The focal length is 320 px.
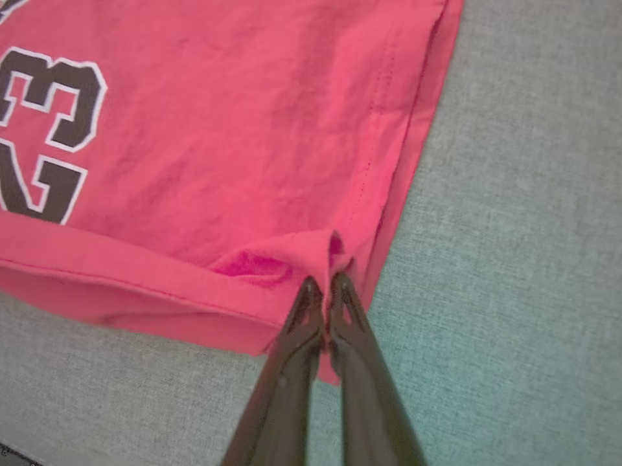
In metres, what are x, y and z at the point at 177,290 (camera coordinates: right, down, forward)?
(-0.050, 0.022, 0.121)

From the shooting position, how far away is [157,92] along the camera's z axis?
0.497ft

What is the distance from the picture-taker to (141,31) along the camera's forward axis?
160mm

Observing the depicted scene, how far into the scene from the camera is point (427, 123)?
0.450 feet

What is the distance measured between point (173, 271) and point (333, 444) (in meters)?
0.097

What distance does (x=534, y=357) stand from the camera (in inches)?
4.69

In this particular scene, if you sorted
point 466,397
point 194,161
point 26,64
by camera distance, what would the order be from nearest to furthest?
point 466,397, point 194,161, point 26,64

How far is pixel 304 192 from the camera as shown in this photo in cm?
13.3

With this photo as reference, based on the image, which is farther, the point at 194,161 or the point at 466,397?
the point at 194,161

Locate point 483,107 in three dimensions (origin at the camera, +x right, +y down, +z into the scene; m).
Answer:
(0.073, -0.053, 0.137)

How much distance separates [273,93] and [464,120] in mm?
81

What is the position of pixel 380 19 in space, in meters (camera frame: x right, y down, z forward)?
(0.030, -0.092, 0.142)

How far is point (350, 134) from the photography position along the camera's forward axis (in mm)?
134

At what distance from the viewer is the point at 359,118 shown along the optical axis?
0.443ft

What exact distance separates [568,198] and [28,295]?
0.238 m

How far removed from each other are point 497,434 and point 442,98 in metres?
0.142

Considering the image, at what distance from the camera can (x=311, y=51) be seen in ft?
0.462

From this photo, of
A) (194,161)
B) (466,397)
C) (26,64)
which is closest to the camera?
(466,397)

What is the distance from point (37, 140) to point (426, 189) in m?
0.184

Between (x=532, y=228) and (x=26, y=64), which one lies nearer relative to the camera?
(x=532, y=228)

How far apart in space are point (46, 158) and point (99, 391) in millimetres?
114

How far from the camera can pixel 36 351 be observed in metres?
0.154
